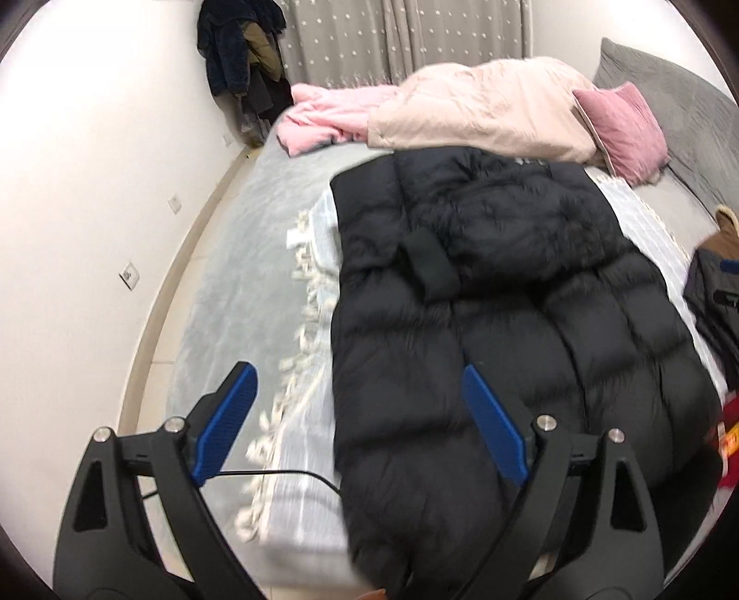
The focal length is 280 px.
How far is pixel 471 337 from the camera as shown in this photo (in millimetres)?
346

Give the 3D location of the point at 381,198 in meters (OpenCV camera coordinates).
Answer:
(0.031, -0.150, 0.420)

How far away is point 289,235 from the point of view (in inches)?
23.11

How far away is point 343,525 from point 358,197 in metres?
0.45

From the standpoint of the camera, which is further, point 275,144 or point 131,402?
point 275,144

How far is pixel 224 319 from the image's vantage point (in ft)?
1.50

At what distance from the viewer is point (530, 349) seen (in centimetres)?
31.4

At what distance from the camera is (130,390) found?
0.77 meters

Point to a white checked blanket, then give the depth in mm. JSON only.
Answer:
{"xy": [305, 466], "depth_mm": 293}

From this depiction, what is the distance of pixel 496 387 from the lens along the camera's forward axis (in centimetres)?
8.9

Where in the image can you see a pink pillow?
(624, 125)

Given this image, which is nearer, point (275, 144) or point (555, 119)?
point (555, 119)

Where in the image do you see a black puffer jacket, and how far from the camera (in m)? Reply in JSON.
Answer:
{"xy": [508, 296], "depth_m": 0.369}

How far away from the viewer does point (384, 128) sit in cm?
82.0

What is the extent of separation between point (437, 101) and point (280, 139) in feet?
1.92

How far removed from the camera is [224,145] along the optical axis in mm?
1658

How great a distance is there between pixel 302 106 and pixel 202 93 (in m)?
1.05

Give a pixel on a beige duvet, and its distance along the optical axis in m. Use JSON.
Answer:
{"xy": [485, 111], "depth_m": 0.740}

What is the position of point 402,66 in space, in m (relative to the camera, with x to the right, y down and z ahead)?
(0.324, -1.788, 1.684)

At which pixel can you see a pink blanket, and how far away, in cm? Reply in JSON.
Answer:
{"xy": [319, 120], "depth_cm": 88.5}

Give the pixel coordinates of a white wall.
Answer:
(93, 185)

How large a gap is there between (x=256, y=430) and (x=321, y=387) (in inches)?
4.25

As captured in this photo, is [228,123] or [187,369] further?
[228,123]
